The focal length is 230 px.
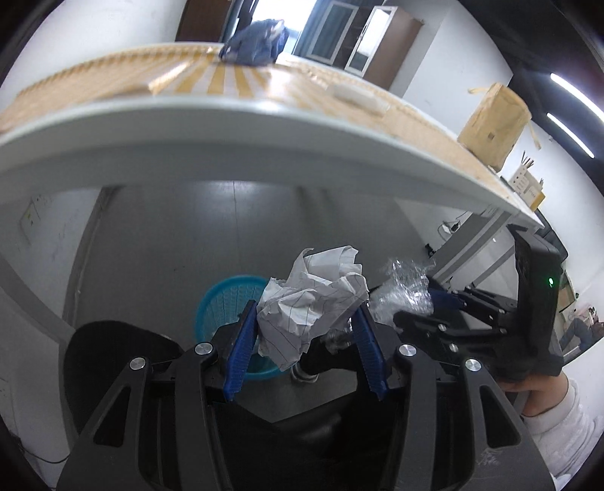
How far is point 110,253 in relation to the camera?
710 mm

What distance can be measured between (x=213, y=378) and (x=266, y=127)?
127 mm

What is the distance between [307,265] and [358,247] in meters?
1.134

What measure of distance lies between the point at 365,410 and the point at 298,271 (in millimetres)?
281

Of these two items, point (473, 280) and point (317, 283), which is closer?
point (317, 283)

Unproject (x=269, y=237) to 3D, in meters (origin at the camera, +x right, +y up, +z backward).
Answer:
(-0.162, 0.060, -1.059)

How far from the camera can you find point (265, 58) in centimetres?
23.8

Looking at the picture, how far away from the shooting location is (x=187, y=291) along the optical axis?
759mm

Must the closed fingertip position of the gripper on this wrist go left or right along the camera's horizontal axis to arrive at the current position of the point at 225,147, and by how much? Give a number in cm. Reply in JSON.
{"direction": "left", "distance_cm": 4.7}

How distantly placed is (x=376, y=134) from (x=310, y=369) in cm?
64.4

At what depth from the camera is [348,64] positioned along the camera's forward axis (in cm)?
213.9

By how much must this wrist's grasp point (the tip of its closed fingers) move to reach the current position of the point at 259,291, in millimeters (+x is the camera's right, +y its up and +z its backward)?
(-123, -78, -494)

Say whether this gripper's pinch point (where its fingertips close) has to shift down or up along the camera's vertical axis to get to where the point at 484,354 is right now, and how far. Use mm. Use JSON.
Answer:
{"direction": "down", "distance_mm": 42}

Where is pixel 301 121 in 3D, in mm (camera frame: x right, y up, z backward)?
(-2, 77, -124)

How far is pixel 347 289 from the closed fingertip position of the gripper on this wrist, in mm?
34

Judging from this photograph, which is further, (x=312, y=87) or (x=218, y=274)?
(x=218, y=274)

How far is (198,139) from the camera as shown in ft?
0.360

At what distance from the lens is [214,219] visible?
3.337 ft

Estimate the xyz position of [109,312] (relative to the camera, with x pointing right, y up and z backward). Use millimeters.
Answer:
(-690, -221, -580)

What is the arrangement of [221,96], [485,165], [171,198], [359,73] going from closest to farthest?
[221,96] → [485,165] → [171,198] → [359,73]

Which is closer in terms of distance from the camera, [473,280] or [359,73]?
[473,280]

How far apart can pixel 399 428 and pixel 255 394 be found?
716mm

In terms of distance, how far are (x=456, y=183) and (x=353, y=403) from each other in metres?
0.343

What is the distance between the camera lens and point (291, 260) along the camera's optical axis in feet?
3.318

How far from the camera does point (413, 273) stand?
230 millimetres

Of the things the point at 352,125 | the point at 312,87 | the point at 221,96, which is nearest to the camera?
the point at 221,96

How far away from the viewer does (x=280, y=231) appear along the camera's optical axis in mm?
1106
